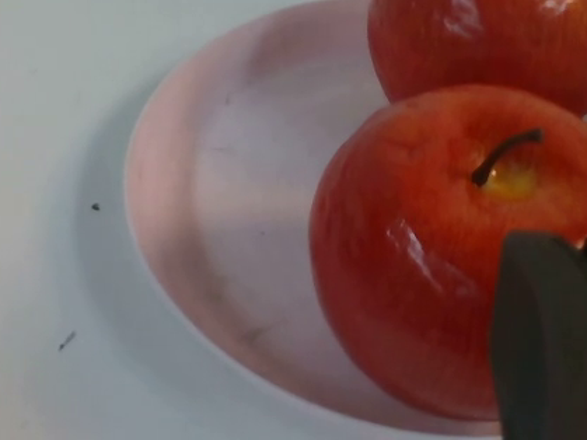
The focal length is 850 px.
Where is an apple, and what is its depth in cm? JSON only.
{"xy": [454, 167], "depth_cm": 19.2}
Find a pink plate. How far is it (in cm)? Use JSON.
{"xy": [237, 135], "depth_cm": 29.9}
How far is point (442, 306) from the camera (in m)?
0.180
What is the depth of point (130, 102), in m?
0.314
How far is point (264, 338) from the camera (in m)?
0.241
